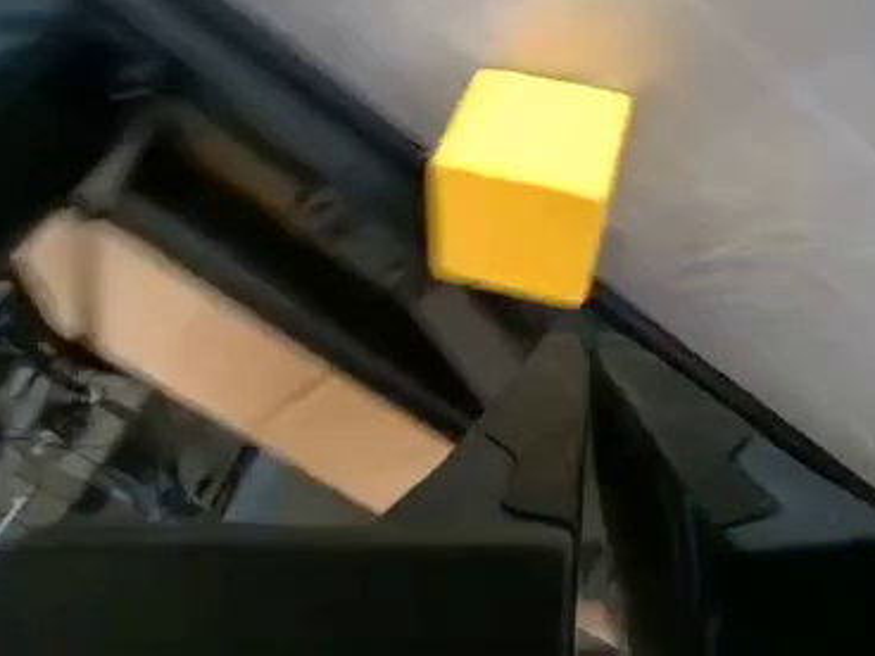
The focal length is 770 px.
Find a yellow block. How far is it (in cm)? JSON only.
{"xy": [529, 148], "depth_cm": 13.5}
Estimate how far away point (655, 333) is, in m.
0.191
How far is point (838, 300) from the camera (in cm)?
17.6
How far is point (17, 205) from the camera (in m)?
0.129
